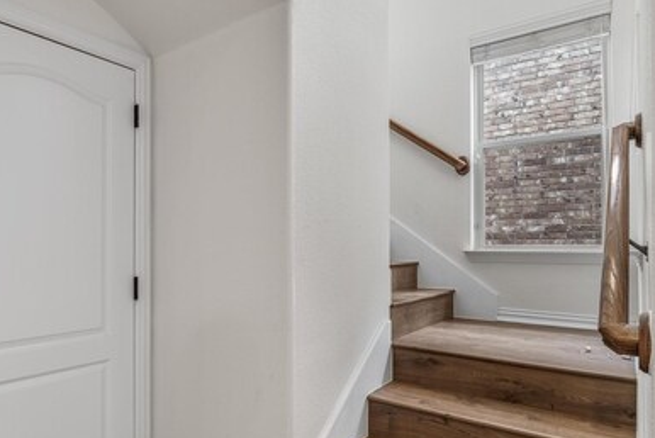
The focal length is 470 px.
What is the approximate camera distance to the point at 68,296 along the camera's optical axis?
71.3 inches

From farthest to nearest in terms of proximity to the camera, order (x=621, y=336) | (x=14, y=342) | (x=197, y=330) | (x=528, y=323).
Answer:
(x=528, y=323), (x=197, y=330), (x=14, y=342), (x=621, y=336)

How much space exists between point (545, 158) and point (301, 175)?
2070mm

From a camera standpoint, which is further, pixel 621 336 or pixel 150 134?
pixel 150 134

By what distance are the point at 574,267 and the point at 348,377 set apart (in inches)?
70.9

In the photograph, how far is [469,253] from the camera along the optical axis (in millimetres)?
3383

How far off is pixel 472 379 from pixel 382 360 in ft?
1.30

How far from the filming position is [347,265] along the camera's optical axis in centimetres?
204

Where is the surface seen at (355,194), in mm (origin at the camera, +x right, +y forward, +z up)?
(112, 2137, 103)

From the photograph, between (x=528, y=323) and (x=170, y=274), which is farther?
(x=528, y=323)

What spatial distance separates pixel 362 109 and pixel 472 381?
1297mm

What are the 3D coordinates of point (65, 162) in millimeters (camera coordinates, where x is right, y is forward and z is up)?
(-1056, 1822, 227)

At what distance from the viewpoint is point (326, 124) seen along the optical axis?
193cm

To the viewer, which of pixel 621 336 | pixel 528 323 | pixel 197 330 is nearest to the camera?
pixel 621 336

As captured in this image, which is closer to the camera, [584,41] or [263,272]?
[263,272]

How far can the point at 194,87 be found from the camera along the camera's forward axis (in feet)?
6.65

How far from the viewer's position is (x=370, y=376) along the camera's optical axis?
2126 millimetres

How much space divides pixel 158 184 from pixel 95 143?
32cm

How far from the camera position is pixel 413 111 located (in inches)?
144

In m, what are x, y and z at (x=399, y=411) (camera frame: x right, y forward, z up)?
(0.29, 1.99, -0.81)

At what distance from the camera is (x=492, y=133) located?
3403mm

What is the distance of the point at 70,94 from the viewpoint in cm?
186

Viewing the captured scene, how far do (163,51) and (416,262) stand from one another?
7.22 ft
